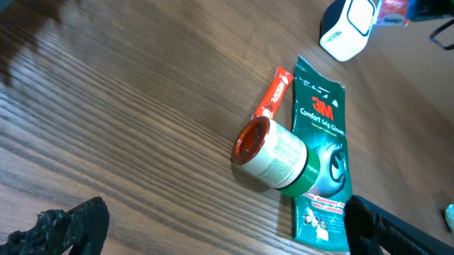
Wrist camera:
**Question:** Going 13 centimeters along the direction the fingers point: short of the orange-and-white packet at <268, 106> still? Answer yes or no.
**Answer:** Yes.

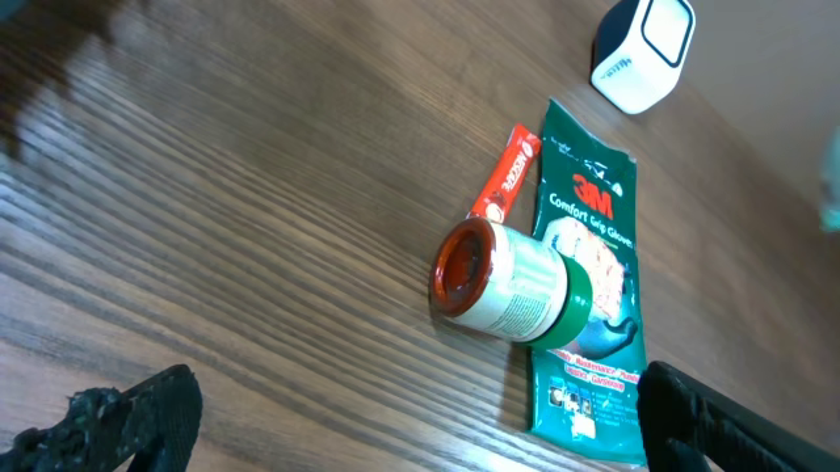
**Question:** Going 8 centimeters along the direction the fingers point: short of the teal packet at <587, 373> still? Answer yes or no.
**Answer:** Yes.

